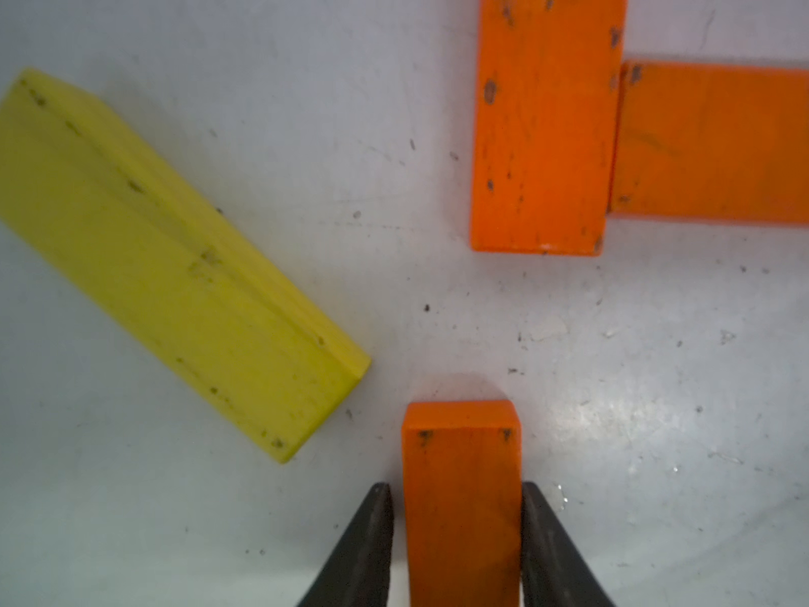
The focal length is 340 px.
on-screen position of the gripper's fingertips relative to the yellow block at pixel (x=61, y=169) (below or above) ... below
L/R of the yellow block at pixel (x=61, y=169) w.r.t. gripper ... left
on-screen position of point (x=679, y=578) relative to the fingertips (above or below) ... below
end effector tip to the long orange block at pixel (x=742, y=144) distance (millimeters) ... 104
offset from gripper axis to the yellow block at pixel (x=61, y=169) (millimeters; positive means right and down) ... -75, -80
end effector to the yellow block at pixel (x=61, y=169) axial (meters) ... 0.008
